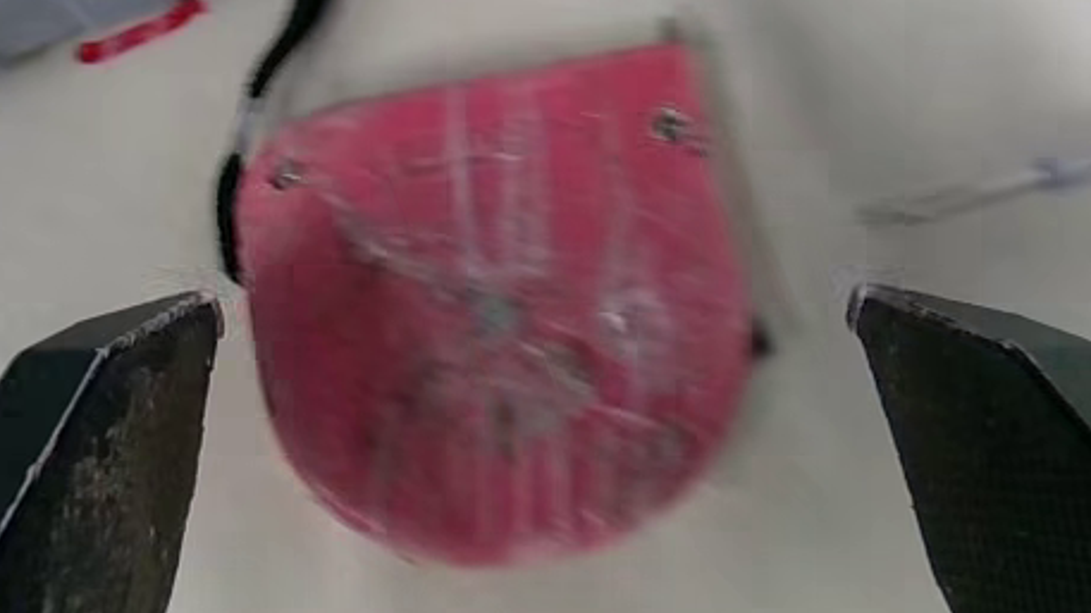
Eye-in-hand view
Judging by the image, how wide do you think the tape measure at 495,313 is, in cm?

5.8cm

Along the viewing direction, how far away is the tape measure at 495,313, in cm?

10.7cm

